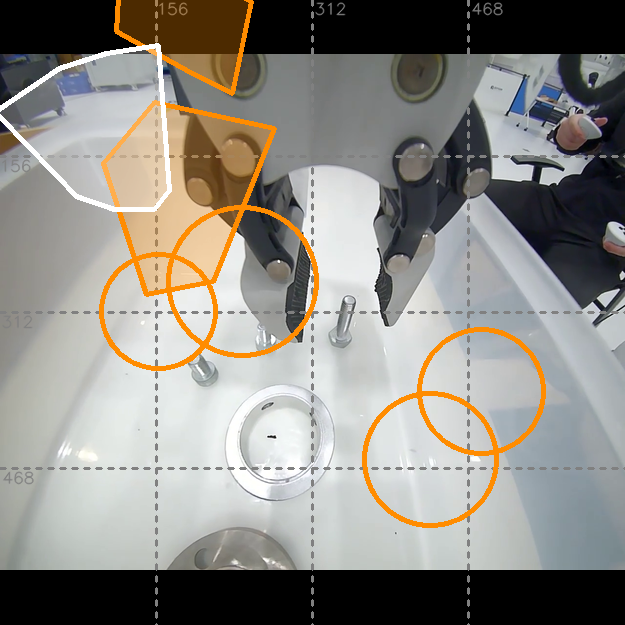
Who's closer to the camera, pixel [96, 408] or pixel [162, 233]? pixel [96, 408]
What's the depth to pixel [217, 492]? 9.8 centimetres
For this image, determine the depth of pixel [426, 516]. 10.3 centimetres
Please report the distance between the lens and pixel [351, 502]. 10.3 centimetres
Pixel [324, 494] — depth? 10.3 centimetres
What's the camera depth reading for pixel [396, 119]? 5.0 centimetres
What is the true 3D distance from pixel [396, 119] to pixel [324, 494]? 13.5 centimetres
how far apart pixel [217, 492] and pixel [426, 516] 9.5 centimetres
